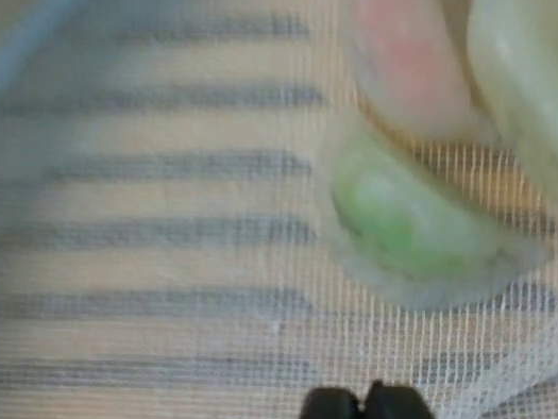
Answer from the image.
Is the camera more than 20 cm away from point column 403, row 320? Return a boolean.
False
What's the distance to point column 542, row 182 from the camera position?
~16.4 cm.
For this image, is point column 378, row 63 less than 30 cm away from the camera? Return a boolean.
True
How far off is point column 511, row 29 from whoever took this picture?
~16.5 cm.
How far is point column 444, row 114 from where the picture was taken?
~16.9 cm.
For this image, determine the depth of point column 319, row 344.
~17.5 cm.
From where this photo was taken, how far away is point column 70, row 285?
~18.3 cm.
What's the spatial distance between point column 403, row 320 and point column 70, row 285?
~6.3 cm.
